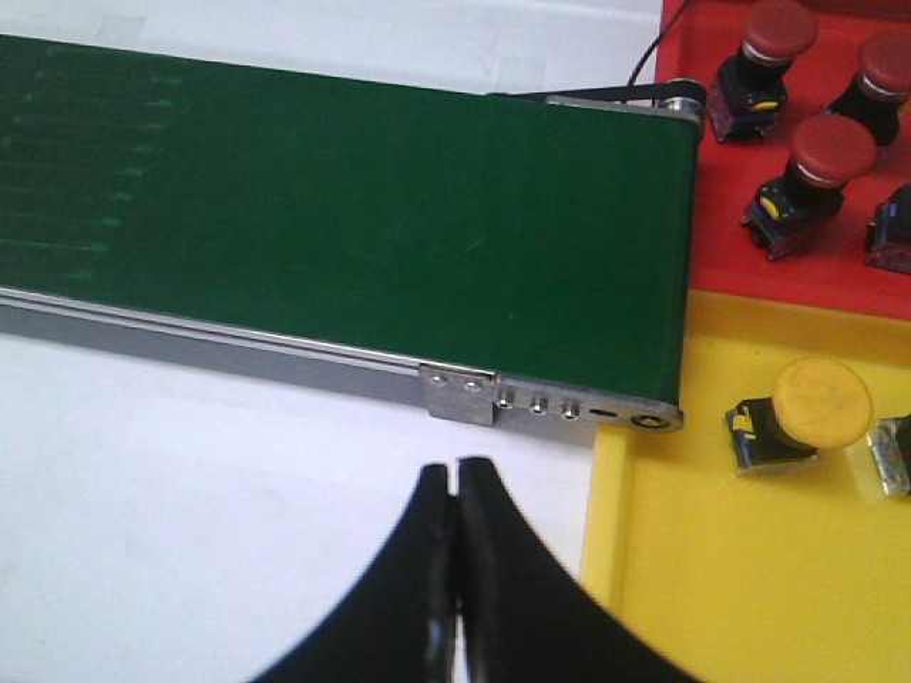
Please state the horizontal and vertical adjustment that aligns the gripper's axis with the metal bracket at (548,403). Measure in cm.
3.8 cm right, 6.8 cm down
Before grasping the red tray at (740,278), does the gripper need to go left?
no
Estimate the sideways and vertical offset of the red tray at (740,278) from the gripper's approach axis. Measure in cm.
14.2 cm right, 3.2 cm down
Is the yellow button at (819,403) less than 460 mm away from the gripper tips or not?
yes
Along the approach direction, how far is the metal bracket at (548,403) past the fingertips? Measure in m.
0.176 m
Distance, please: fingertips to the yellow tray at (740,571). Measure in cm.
26.1 cm
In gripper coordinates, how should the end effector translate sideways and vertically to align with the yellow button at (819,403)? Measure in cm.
14.3 cm right, 5.7 cm down
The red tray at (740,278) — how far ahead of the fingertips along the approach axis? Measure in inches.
9.6 in
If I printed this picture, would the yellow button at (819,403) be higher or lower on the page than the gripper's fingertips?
higher
